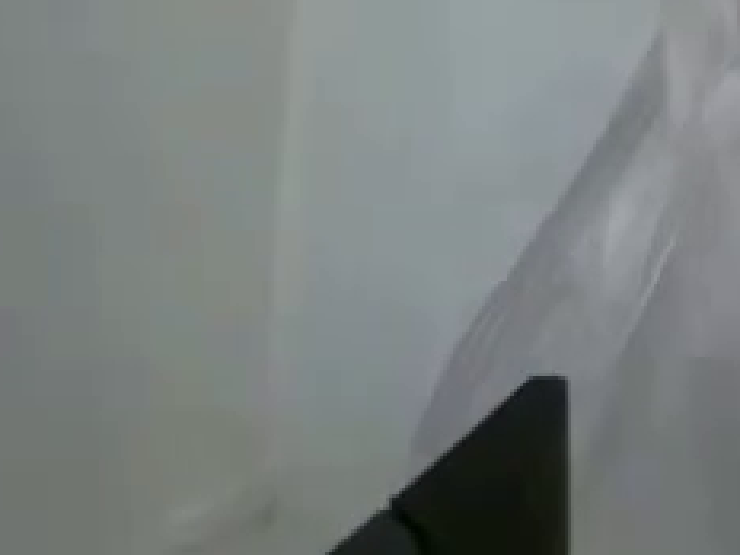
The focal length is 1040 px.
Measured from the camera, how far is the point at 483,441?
8.7cm

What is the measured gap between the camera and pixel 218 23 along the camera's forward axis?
5.48 inches

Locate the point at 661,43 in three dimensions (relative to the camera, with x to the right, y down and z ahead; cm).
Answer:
(3.9, -3.1, 13.3)

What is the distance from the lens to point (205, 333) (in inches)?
5.75

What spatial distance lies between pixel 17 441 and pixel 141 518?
0.026 meters

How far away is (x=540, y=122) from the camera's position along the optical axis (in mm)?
140

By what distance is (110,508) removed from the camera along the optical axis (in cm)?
13.5

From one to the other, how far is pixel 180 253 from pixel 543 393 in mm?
60

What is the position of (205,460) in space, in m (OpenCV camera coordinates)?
(-0.021, 0.025, 0.150)

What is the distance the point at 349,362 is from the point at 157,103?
0.045 meters

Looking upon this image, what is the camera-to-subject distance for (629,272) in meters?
0.137

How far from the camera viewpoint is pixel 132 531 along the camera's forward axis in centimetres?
13.9

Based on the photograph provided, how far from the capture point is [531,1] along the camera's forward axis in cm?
13.9

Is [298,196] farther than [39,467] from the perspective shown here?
Yes

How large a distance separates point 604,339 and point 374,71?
1.96 inches

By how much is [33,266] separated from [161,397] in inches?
1.13

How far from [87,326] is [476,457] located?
0.199ft

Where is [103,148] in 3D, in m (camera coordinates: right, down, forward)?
(-0.030, -0.015, 0.126)

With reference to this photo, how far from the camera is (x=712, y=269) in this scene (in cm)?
13.3

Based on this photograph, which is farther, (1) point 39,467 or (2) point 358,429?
(2) point 358,429
